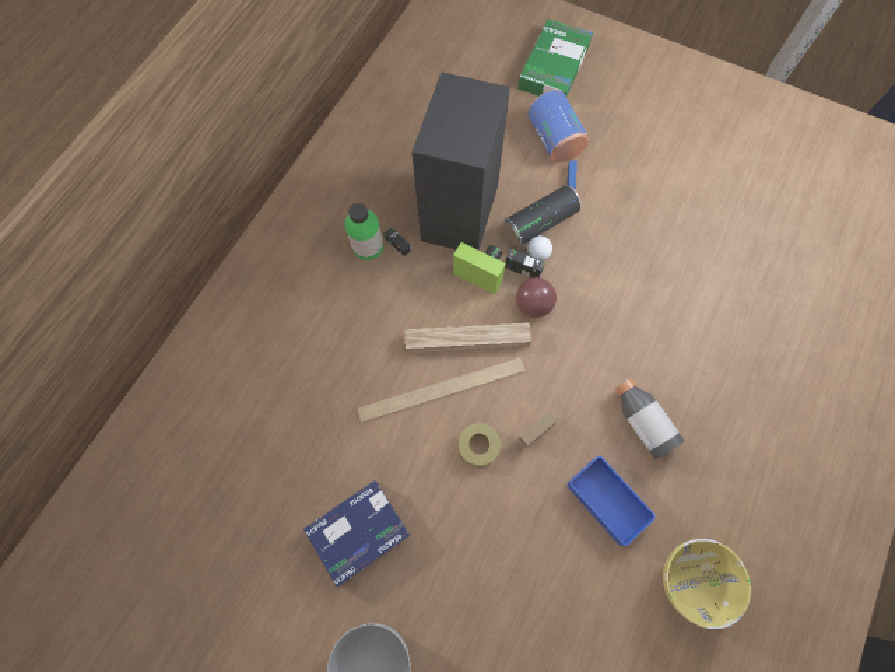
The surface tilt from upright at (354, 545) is 90 deg.
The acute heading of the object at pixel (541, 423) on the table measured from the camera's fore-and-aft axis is 52 deg.
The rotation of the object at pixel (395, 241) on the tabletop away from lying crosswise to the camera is 45 deg.
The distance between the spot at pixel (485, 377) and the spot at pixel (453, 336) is 8.4 cm.
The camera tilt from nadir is 20 deg.
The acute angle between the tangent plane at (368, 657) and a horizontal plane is 0 deg.
